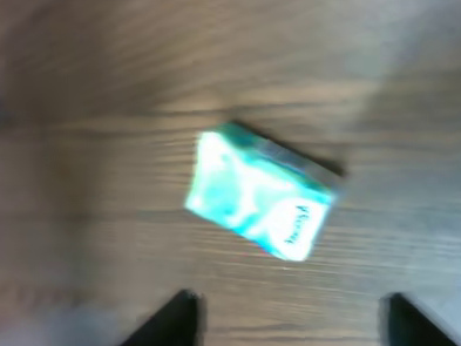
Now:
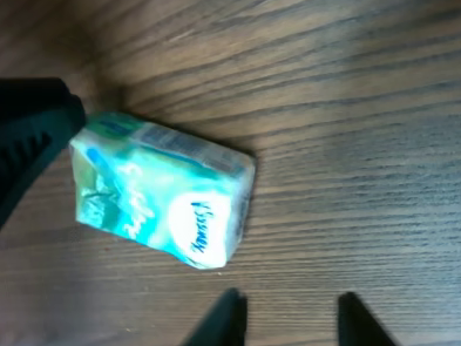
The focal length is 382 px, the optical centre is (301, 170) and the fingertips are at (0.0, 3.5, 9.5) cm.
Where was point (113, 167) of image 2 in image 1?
[236, 169]
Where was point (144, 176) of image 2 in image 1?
[262, 180]
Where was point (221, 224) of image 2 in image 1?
[312, 226]
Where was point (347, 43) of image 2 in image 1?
[440, 108]
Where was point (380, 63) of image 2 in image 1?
out of view
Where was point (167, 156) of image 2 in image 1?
[283, 168]
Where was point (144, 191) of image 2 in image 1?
[257, 191]
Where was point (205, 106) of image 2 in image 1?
[311, 132]
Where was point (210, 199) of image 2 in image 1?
[311, 205]
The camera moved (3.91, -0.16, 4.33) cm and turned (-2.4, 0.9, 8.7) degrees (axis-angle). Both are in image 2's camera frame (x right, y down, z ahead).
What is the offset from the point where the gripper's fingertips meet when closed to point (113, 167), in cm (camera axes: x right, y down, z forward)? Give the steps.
Same point in image 1: (236, 169)
Lens distortion: small
Corrected for the turn = (236, 169) rotated by (2.4, -0.9, -8.7) degrees = (229, 163)
Parallax in x = 229 − 113 = 116 px
Pixels from centre = 229 − 301 = -72 px
Depth = (focal length × move right − pixels from centre × move ahead) / parallax = (382 × 3.91 − (-72) × 4.33) / 116 = (1493.62 − (-311.76)) / 116 = 1805.38 / 116 = 15.6 cm
Right of the camera = (x − centre x) × depth / focal length = (113 − 301) × 15.6 / 382 = -7.7 cm
Down from the camera = (y − centre y) × depth / focal length = (167 − 170) × 15.6 / 382 = -0.1 cm
Offset = (right, down, depth) − fingertips = (-7.7, -0.1, 15.6) − (0.0, 3.5, 9.5) = (-7.7, -3.6, 6.1) cm
Between the fingers? no
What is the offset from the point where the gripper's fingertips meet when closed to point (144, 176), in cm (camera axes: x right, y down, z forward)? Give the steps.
Same point in image 1: (262, 180)
Lens distortion: small
Corrected for the turn = (262, 180) rotated by (2.4, -0.9, -8.7) degrees = (257, 170)
Parallax in x = 257 − 144 = 113 px
Pixels from centre = 257 − 301 = -44 px
Depth = (focal length × move right − pixels from centre × move ahead) / parallax = (382 × 3.91 − (-44) × 4.33) / 113 = (1493.62 − (-190.52)) / 113 = 1684.14 / 113 = 14.9 cm
Right of the camera = (x − centre x) × depth / focal length = (144 − 301) × 14.9 / 382 = -6.1 cm
Down from the camera = (y − centre y) × depth / focal length = (176 − 170) × 14.9 / 382 = 0.2 cm
Offset = (right, down, depth) − fingertips = (-6.1, 0.2, 14.9) − (0.0, 3.5, 9.5) = (-6.1, -3.3, 5.4) cm
Between the fingers? no
